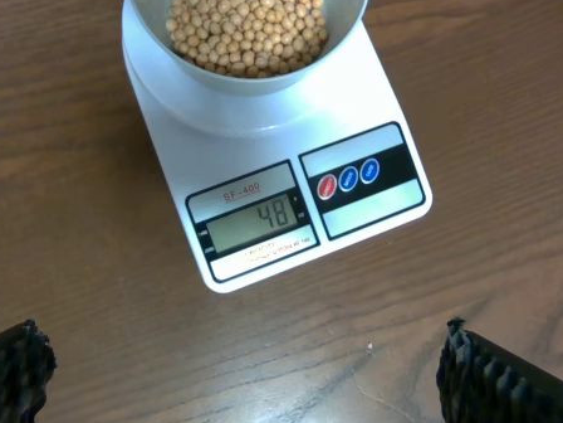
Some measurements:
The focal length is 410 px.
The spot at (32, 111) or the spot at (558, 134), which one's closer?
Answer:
the spot at (32, 111)
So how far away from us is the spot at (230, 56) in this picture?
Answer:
around 8.7 in
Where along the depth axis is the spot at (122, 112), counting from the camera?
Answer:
around 10.3 in
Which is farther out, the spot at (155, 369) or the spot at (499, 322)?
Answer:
the spot at (499, 322)
